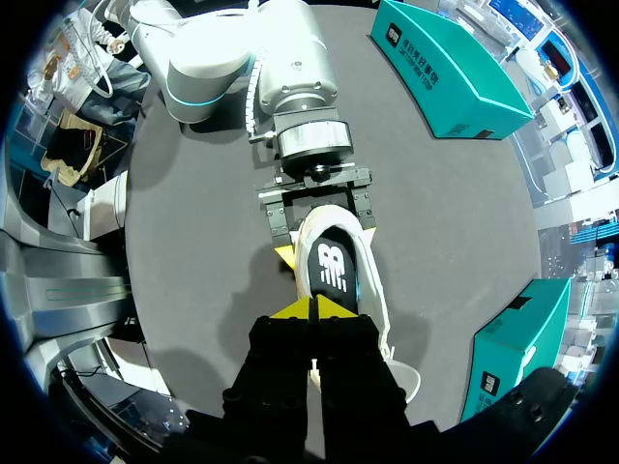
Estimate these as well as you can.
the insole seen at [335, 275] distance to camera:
9 inches
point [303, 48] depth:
7 inches
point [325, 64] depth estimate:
7 inches
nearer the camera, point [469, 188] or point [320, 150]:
point [320, 150]
